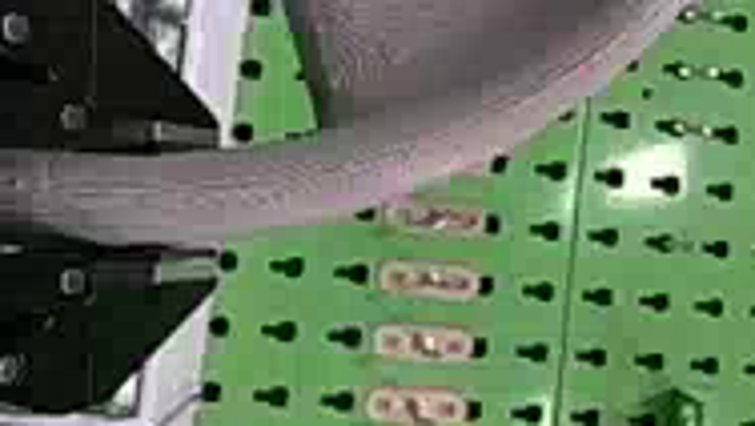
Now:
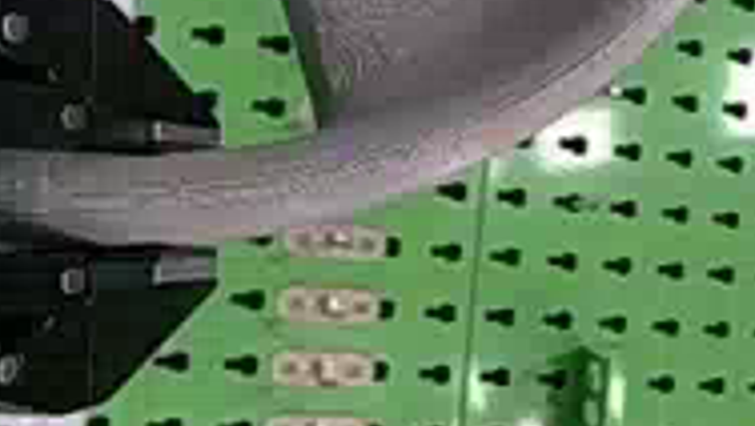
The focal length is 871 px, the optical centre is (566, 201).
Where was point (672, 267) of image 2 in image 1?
out of view
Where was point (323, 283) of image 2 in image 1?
[418, 321]
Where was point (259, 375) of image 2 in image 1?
[354, 412]
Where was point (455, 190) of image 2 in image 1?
[548, 230]
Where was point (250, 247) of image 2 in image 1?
[345, 282]
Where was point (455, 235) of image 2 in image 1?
[547, 274]
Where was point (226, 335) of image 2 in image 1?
[323, 371]
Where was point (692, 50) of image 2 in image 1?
out of view
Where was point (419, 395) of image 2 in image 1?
out of view
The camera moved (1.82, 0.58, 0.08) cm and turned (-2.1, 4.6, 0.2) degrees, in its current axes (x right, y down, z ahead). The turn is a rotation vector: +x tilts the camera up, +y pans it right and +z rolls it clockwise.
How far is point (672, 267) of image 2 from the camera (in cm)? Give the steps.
Match in image 1: out of view, so can't triangulate
Depth ≈ 76.5 cm
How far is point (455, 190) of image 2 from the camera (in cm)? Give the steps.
Match in image 1: (548, 230)
Lens distortion: small
Without the rotation = (548, 230) rotated by (2.1, -4.6, -0.2) degrees = (478, 198)
Disparity in x = 478 − 455 = 23 px
Pixels from centre = 478 − 566 = -88 px
Depth = (focal length × move right − pixels from centre × move ahead) / disparity = (871 × 1.82 − (-88) × 0.08) / 23 = (1585.22 − (-7.04)) / 23 = 1592.26 / 23 = 69.2 cm
